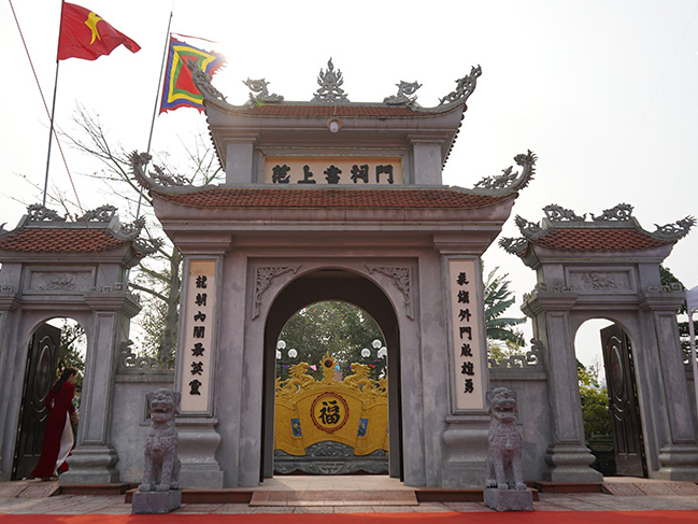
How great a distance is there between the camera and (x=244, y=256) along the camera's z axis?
25.9 ft

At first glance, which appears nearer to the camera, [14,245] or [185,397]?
[185,397]

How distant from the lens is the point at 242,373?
24.6ft

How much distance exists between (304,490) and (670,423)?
19.5 feet

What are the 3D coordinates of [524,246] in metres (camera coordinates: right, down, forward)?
(3.09, -0.27, 9.67)

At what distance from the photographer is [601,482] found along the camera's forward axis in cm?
810

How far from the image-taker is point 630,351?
9.44 meters

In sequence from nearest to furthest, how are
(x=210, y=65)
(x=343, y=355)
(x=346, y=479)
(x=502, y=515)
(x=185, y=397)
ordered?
(x=502, y=515) < (x=185, y=397) < (x=346, y=479) < (x=210, y=65) < (x=343, y=355)

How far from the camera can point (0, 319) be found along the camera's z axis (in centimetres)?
859

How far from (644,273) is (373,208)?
517 centimetres

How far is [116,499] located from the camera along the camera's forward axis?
7096mm

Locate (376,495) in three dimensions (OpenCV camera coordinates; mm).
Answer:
(335, 2809, 6561)

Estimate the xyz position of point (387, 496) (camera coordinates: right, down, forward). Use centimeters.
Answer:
(46, 282, 656)

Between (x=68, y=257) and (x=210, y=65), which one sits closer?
(x=68, y=257)

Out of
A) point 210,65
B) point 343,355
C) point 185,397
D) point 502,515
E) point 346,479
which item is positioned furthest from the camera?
point 343,355

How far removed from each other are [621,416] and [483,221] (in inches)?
190

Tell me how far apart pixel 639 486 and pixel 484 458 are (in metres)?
2.73

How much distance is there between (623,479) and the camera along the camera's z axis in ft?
29.0

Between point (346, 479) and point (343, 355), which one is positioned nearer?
point (346, 479)

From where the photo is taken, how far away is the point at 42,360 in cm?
917

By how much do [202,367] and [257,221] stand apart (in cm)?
212

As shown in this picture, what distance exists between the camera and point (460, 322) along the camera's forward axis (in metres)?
7.62

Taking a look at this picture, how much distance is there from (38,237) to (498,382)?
8.12 metres
